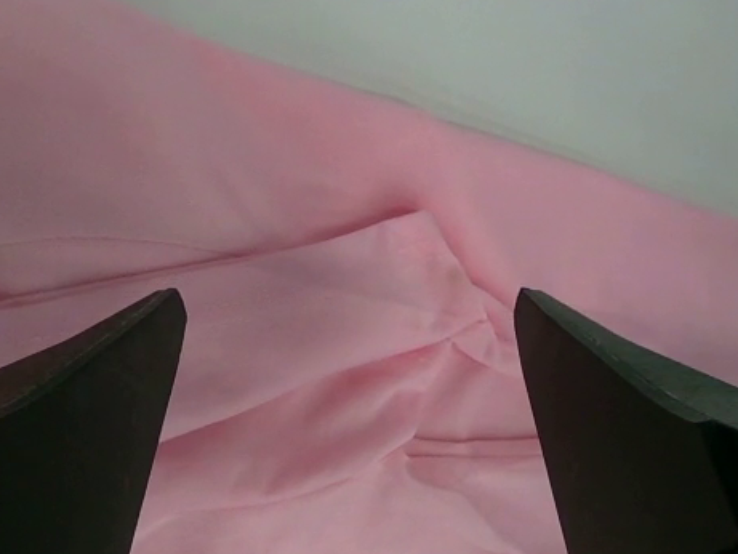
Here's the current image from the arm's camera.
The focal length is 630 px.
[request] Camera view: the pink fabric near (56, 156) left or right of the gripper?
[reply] left
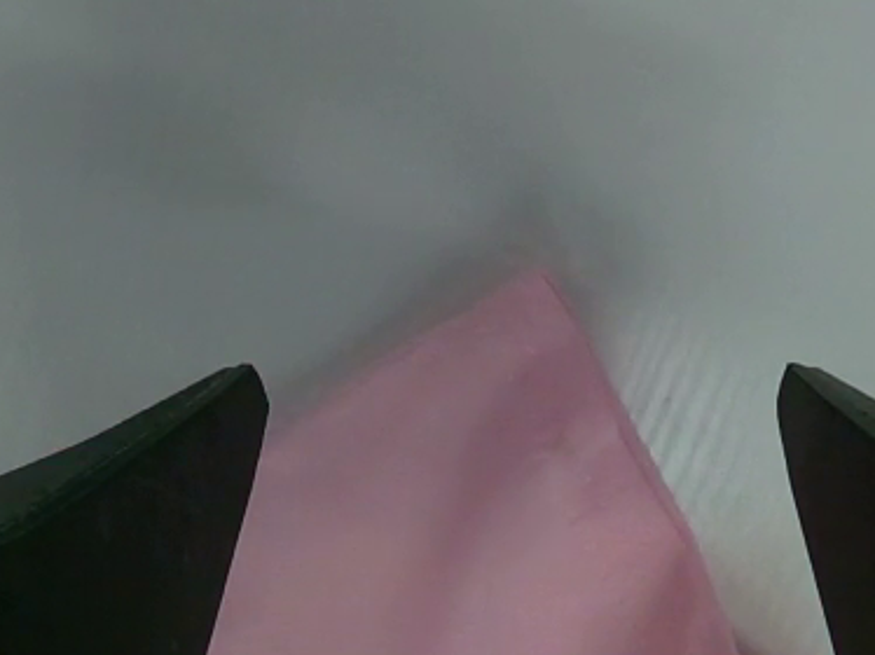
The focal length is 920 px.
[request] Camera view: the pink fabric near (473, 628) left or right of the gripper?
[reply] left
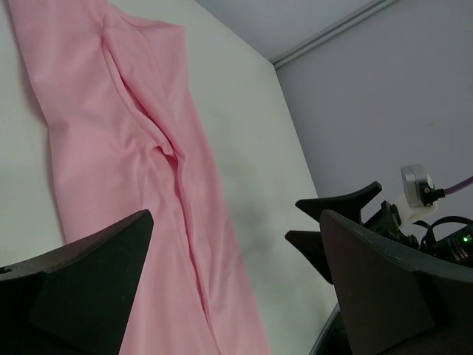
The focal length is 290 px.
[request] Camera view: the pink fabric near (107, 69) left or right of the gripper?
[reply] left
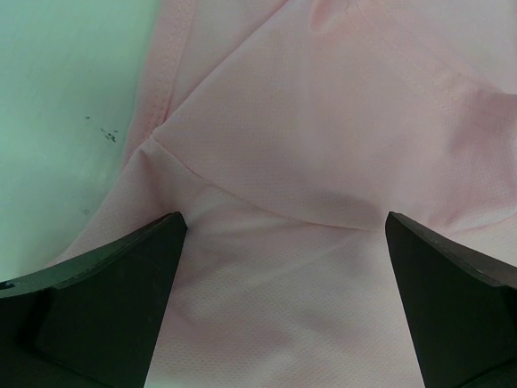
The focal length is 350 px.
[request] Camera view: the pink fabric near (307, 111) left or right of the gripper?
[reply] right
